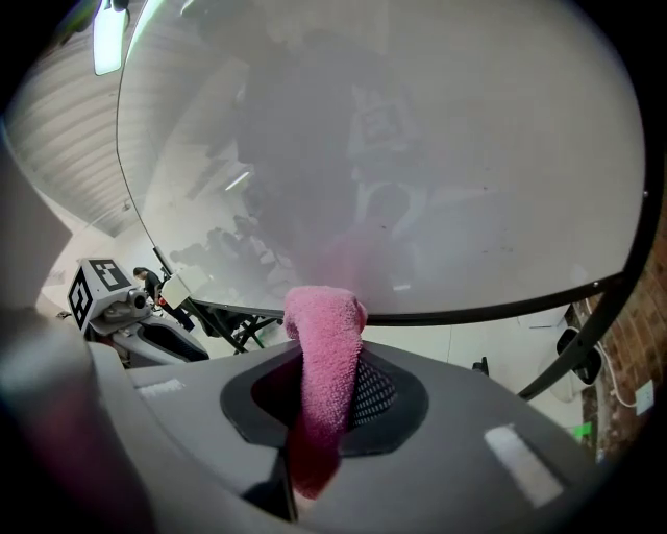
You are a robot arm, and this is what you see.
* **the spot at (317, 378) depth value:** 7.0 centimeters
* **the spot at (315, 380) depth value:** 7.0 centimeters
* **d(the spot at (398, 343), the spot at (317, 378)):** 88.3 centimeters
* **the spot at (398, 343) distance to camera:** 77.3 centimeters
